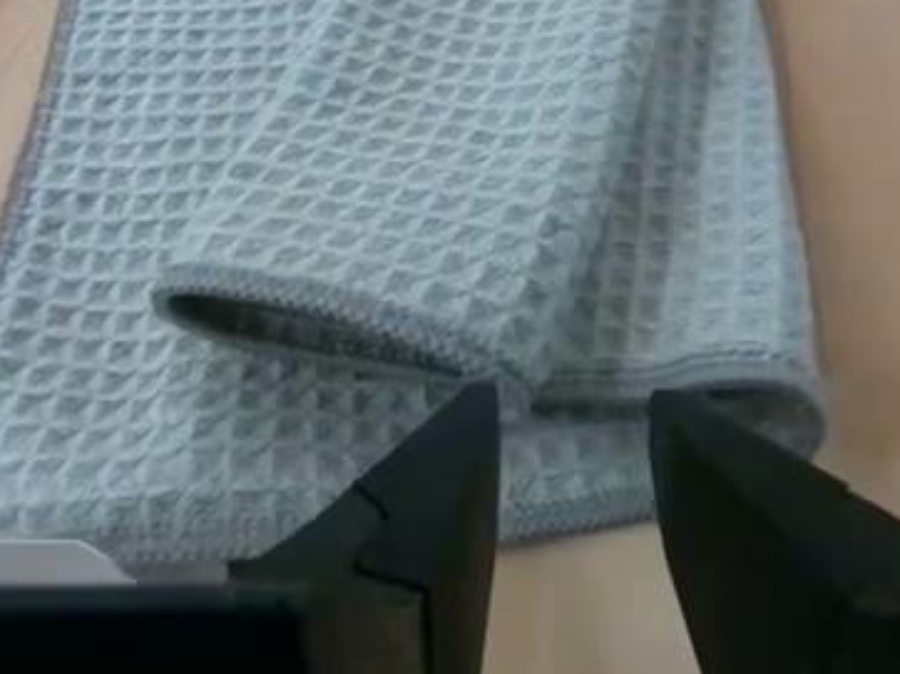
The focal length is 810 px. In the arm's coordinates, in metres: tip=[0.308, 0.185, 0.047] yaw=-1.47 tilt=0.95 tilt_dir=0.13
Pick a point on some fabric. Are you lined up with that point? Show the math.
Fabric: pixel (404, 175)
Spot straight below the gripper: (570, 511)
Error right in the image ≈ -0.029 m
Error up in the image ≈ 0.053 m
Image right, in the arm's axes = (cos(yaw), sin(yaw)) = (cos(-1.47), sin(-1.47)) = (0.101, -0.995)
Image up, in the arm's axes = (-sin(yaw), cos(yaw)) = (0.995, 0.101)
Move = error right * image right + error up * image up = -0.029 * (0.101, -0.995) + 0.053 * (0.995, 0.101) = (0.050, 0.034) m
Goal = tip + move = (0.308, 0.185) + (0.050, 0.034) = (0.358, 0.219) m
Distance to move = sqrt(0.050^2 + 0.034^2) = 0.060 m
Lined up (within 0.02 m)? 0.060 >= 0.02, so no
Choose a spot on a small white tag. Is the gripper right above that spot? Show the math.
Small white tag: pixel (33, 560)
Spot straight below the gripper: (570, 511)
Error right in the image ≈ -0.091 m
Error up in the image ≈ -0.009 m
Image right, in the arm's axes = (cos(yaw), sin(yaw)) = (cos(-1.47), sin(-1.47)) = (0.101, -0.995)
Image up, in the arm's axes = (-sin(yaw), cos(yaw)) = (0.995, 0.101)
Move = error right * image right + error up * image up = -0.091 * (0.101, -0.995) + (-0.009) * (0.995, 0.101) = (-0.018, 0.090) m
Goal = tip + move = (0.308, 0.185) + (-0.018, 0.090) = (0.290, 0.275) m
Distance to move = sqrt((-0.018)^2 + 0.090^2) = 0.092 m
Lined up (within 0.02 m)? 0.092 >= 0.02, so no
